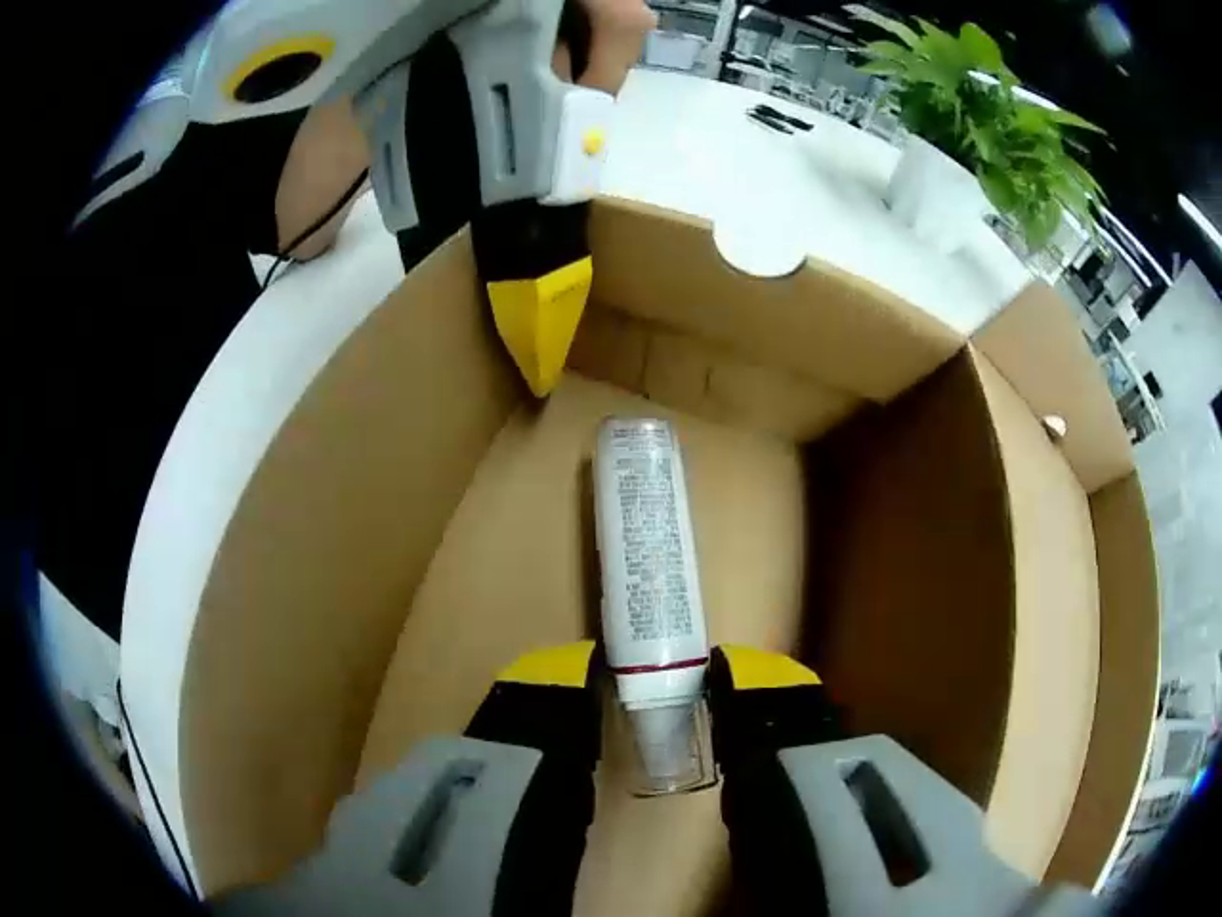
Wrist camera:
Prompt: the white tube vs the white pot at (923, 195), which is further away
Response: the white pot

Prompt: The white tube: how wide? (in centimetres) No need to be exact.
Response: around 3 centimetres

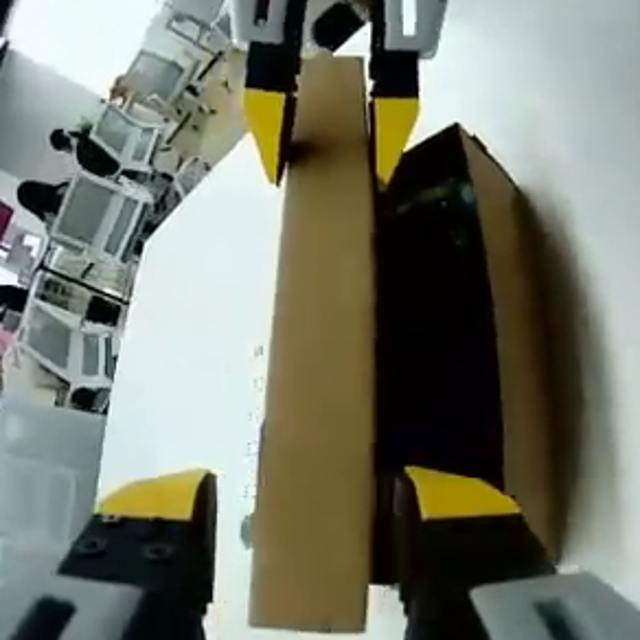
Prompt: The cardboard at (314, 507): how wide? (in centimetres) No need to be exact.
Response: around 4 centimetres

